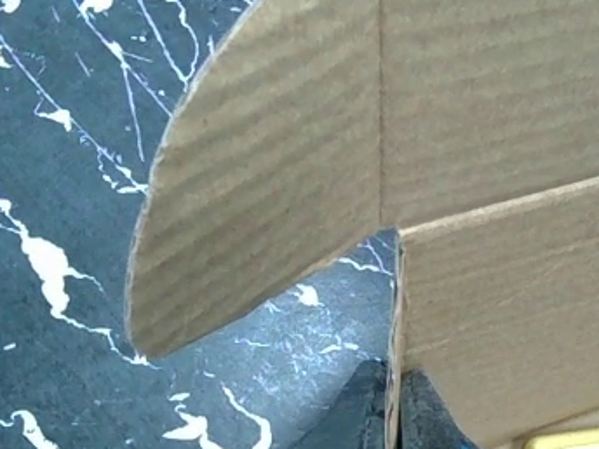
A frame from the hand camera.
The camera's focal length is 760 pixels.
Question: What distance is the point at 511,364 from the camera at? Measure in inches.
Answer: The point at 511,364 is at a depth of 6.6 in.

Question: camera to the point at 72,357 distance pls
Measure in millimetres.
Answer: The camera sees the point at 72,357 at a depth of 251 mm.

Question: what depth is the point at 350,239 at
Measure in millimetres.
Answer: The point at 350,239 lies at roughly 105 mm from the camera.

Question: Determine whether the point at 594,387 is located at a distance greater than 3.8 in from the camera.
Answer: Yes.

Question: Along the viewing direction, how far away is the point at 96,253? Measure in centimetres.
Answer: Seen from the camera, the point at 96,253 lies at a depth of 26.0 cm.

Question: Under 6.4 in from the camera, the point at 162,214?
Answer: Yes.

